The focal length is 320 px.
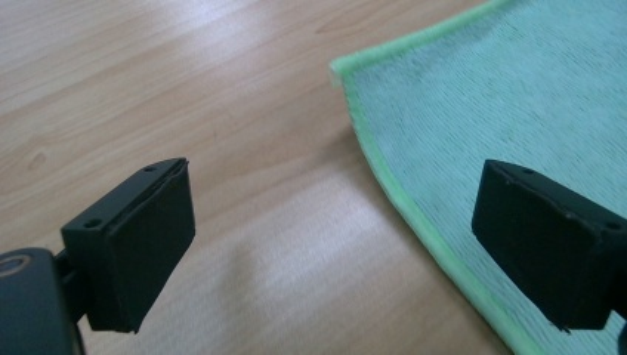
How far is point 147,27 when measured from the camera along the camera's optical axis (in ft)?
0.630

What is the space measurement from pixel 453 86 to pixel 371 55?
1.74 inches

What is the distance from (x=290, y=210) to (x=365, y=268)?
38 mm

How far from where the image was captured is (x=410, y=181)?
139mm

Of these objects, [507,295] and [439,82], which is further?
[439,82]

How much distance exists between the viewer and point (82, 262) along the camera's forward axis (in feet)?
0.202

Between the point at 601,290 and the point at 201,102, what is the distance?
0.163 meters

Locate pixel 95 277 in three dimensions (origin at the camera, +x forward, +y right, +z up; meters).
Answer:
(0.062, -0.043, -0.020)

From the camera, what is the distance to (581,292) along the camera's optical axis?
0.209 ft

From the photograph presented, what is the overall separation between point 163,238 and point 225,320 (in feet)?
0.174

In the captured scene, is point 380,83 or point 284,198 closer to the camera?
point 284,198

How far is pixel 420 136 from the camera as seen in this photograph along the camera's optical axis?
0.149m

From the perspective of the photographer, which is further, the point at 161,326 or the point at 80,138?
the point at 80,138

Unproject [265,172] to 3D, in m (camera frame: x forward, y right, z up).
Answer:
(0.143, -0.022, 0.002)

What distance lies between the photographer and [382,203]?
135 mm

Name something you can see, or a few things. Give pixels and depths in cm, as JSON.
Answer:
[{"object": "green cloth", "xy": [519, 96], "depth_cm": 15.8}]

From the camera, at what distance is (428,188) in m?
0.137

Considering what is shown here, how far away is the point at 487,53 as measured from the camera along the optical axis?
0.563 feet
